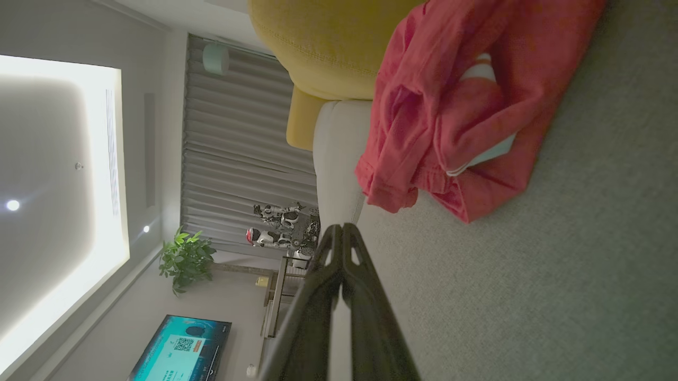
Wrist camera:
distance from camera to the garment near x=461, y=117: 13 centimeters
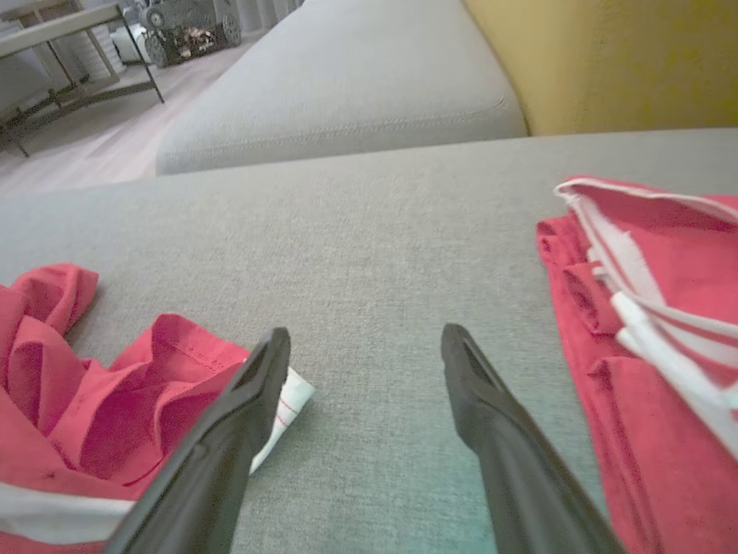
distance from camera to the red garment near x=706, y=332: 13 centimeters
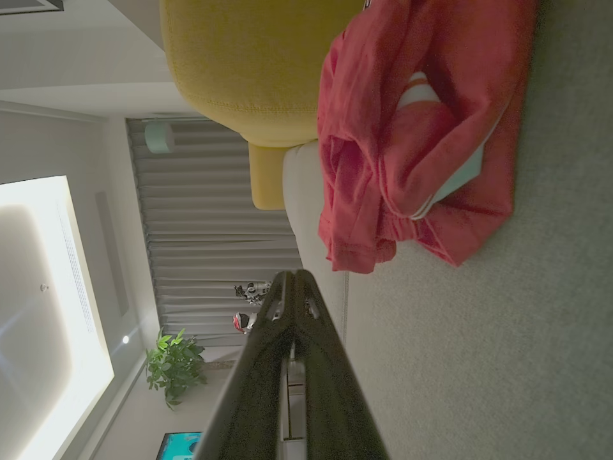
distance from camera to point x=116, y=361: 356 centimeters
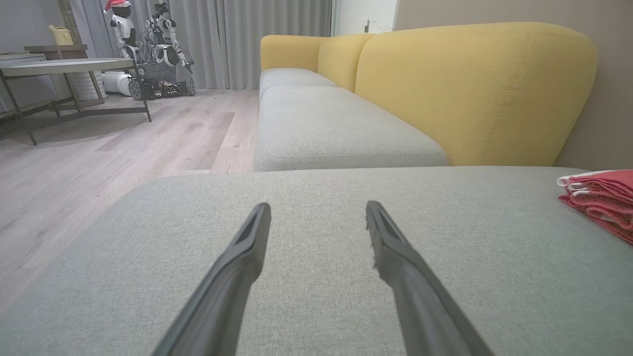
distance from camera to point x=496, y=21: 90 centimeters
